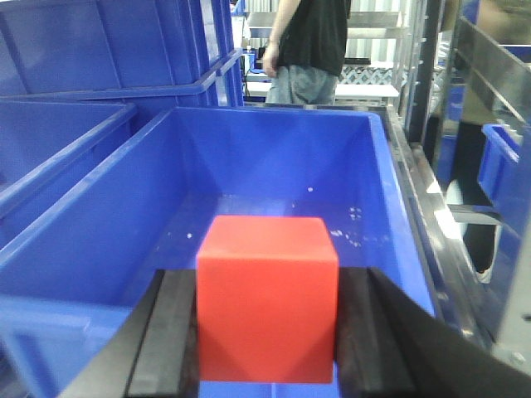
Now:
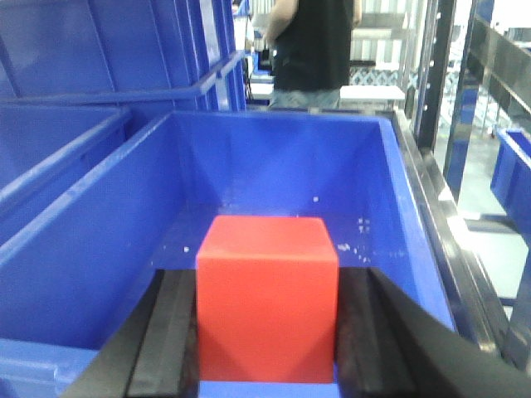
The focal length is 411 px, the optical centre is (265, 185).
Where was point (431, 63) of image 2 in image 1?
[420, 62]
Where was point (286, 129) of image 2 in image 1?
[283, 124]
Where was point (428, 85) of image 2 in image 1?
[417, 83]
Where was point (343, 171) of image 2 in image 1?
[335, 163]
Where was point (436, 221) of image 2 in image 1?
[424, 213]
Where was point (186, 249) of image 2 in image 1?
[189, 235]
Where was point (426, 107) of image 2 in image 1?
[415, 103]
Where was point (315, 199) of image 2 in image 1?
[310, 189]
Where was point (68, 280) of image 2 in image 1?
[84, 260]
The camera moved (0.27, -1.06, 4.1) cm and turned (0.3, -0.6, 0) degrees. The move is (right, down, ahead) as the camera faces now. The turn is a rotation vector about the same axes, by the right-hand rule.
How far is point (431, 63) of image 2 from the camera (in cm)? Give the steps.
In image 1: (420, 62)
Lens distortion: small
Corrected for the turn = (420, 62) rotated by (-0.3, 0.6, 0) degrees = (425, 64)
Shift in x = 425 - 431 = -6 px, too small to triangulate
Depth by eye ≈ 91.5 cm
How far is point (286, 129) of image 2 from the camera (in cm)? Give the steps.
In image 1: (283, 124)
Lens distortion: small
Corrected for the turn = (283, 124) rotated by (-0.3, 0.6, 0) degrees = (287, 126)
Shift in y = 126 - 129 = -3 px, too small to triangulate
Depth by eye ≈ 64.1 cm
